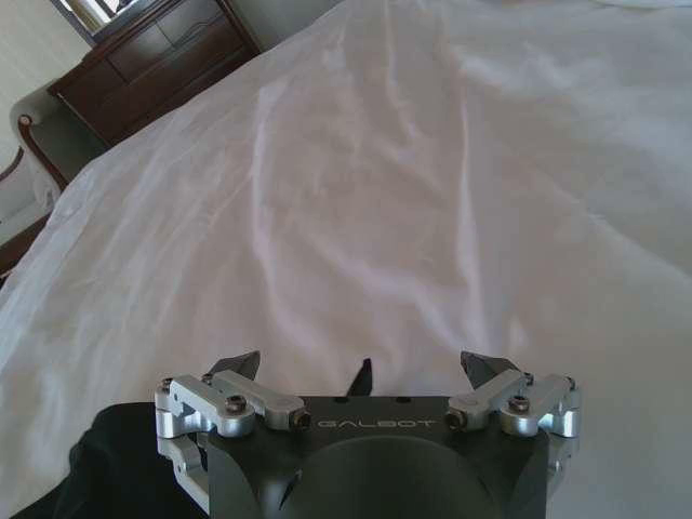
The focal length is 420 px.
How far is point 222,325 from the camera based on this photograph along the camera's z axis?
1.216ft

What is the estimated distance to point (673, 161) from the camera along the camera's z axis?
0.825 feet

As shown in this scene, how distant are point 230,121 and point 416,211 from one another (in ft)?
1.848

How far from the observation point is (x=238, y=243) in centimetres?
45.0

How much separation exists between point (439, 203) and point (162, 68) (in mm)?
2626

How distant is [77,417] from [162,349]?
10.0 centimetres

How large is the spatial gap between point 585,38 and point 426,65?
0.582 feet

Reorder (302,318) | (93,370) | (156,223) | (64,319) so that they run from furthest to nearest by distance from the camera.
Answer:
(156,223)
(64,319)
(93,370)
(302,318)

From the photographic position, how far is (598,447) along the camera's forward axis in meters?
0.176

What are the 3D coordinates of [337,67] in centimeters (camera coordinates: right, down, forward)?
(-0.5, -29.7, 64.0)

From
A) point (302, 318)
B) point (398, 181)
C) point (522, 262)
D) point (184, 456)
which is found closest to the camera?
point (184, 456)

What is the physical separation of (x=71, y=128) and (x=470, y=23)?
2886 millimetres

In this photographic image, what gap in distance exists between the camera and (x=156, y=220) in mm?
629

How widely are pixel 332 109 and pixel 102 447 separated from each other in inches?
17.44

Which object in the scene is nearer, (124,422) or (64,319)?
(124,422)

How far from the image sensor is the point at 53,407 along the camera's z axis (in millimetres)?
415

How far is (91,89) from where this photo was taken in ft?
8.021

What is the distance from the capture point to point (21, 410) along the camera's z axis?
0.439m

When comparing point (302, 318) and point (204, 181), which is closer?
point (302, 318)

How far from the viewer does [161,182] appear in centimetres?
73.7

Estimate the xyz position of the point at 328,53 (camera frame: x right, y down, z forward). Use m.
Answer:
(-0.022, -0.355, 0.714)

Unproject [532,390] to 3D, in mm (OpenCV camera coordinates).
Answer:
(62, 42, 138)

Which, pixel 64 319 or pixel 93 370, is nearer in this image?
pixel 93 370
